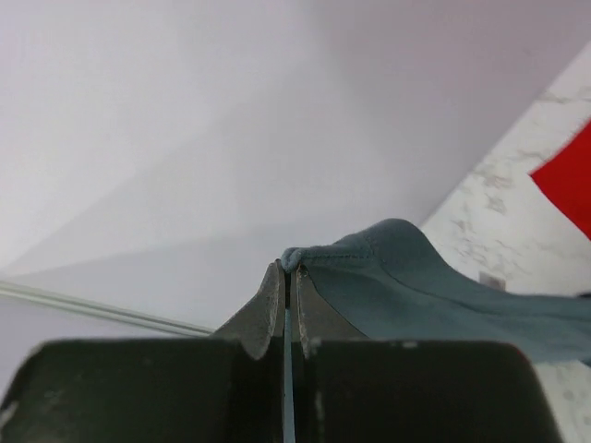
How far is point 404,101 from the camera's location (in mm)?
630

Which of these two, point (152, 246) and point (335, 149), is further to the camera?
point (152, 246)

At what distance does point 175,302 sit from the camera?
3.206 ft

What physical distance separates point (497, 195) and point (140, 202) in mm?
697

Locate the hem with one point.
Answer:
[406,268]

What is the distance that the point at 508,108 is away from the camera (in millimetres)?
643

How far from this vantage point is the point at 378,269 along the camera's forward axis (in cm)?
18.8

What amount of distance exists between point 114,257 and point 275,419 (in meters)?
0.901

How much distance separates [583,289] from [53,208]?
3.076 ft

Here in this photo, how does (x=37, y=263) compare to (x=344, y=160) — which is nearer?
(x=344, y=160)

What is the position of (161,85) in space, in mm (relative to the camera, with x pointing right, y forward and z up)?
(-221, 599, 229)

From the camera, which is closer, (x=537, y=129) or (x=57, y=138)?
(x=537, y=129)

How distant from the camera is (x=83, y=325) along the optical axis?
96.0 cm

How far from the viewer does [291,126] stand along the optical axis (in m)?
0.655

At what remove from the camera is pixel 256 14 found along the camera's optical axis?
1.754 ft

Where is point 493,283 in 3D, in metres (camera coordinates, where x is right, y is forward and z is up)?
(0.334, 0.600, -0.103)

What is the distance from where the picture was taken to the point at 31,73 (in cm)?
57.6

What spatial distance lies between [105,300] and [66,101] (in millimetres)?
553
